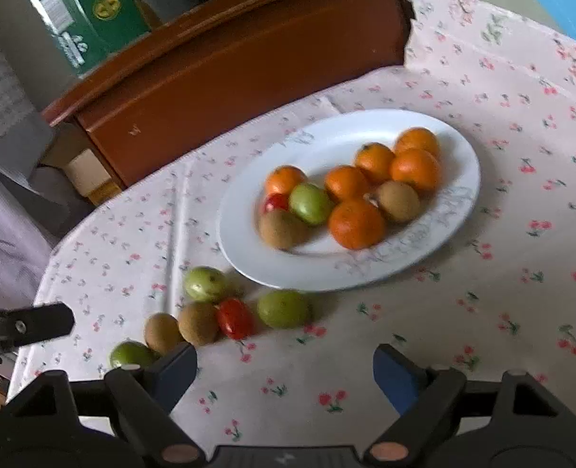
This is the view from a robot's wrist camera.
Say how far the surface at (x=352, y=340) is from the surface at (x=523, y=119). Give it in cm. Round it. 24
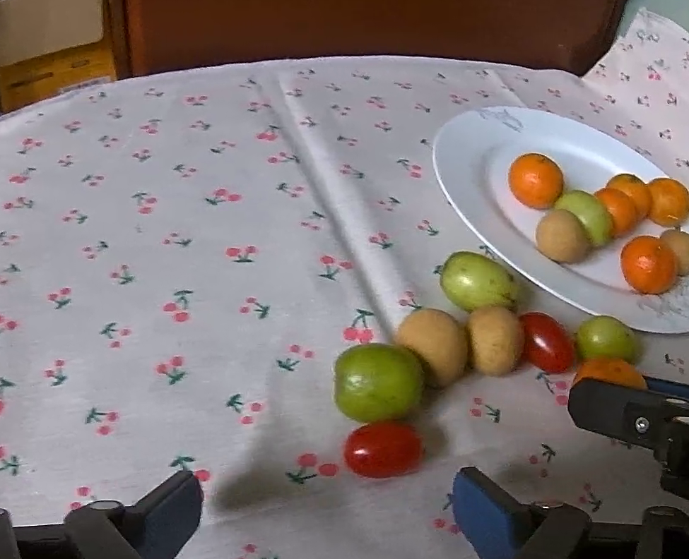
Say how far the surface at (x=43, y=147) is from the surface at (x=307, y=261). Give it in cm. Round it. 20
